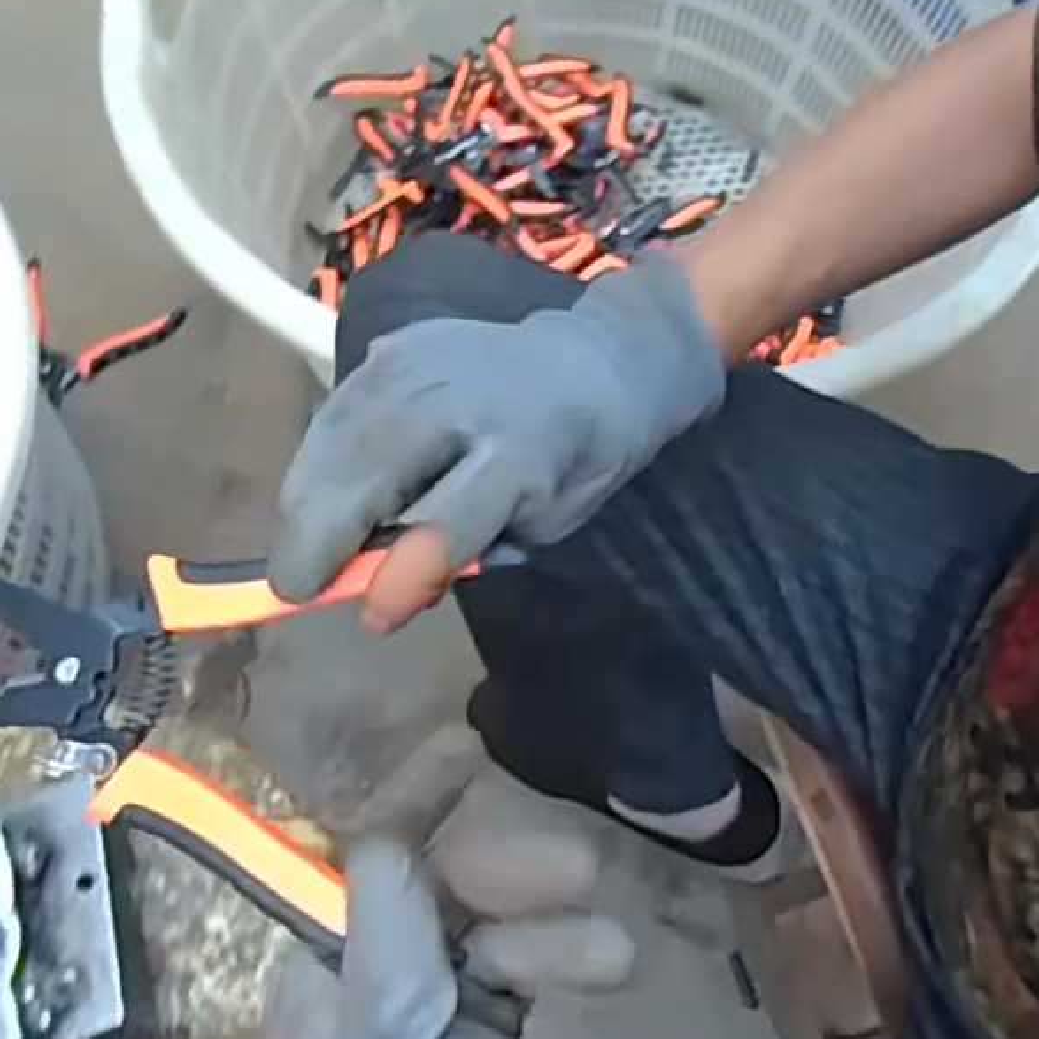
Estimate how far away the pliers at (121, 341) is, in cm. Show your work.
Edge pixels: (30, 308), (188, 308)
Actual size parallel to the image plane ≈ 14.1 cm
Size in pixels = 188 - 30 = 158 px
Focal length ≈ 1040 px
Distance from the camera = focal length * actual size / size in pixels = 1040 * 14.1 / 158 = 92.8 cm
